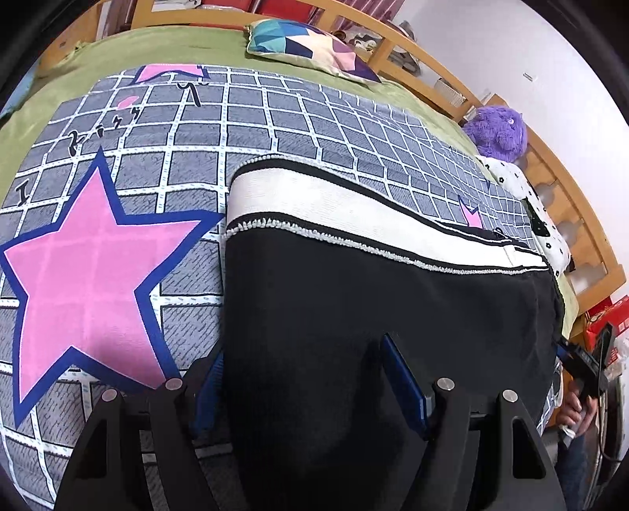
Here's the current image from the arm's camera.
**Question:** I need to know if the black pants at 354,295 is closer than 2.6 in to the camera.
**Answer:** No.

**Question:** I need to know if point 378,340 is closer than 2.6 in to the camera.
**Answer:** No.

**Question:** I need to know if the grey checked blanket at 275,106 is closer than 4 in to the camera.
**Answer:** No.

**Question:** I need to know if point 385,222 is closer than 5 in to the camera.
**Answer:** No.

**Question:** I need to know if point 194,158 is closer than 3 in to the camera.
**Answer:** No.

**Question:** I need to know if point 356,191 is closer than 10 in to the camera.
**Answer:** Yes.

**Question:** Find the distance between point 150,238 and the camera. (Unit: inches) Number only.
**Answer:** 4.5

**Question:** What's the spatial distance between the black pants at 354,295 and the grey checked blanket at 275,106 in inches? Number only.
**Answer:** 8.3

